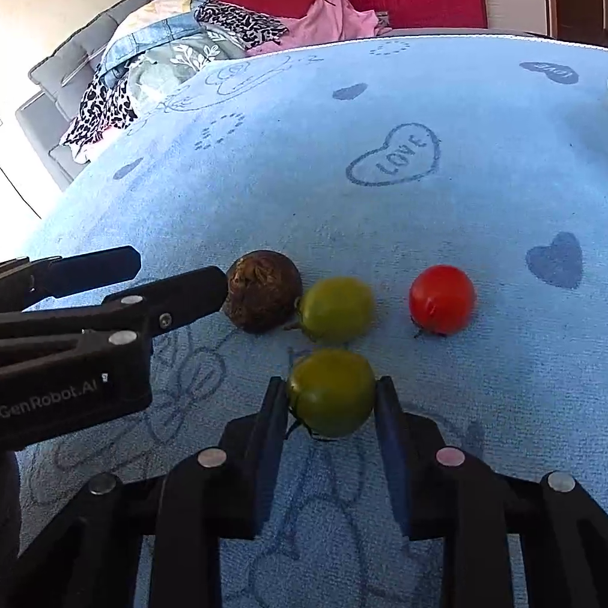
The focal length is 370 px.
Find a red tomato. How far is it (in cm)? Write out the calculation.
Position in the image: (441, 300)
Edges: (437, 335), (447, 265)
Size in the image = sqrt((447 - 437)**2 + (335 - 265)**2) = 71 px
Actual size ~ 2.8 cm
Depth = focal length * actual size / size in the image = 370 * 2.8 / 71 = 14.6 cm
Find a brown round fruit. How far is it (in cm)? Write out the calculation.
Position in the image: (263, 291)
Edges: (258, 334), (268, 250)
Size in the image = sqrt((268 - 258)**2 + (334 - 250)**2) = 85 px
Actual size ~ 3.9 cm
Depth = focal length * actual size / size in the image = 370 * 3.9 / 85 = 17.0 cm
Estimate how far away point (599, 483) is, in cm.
9.2
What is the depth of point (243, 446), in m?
0.083
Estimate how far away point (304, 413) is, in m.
0.111
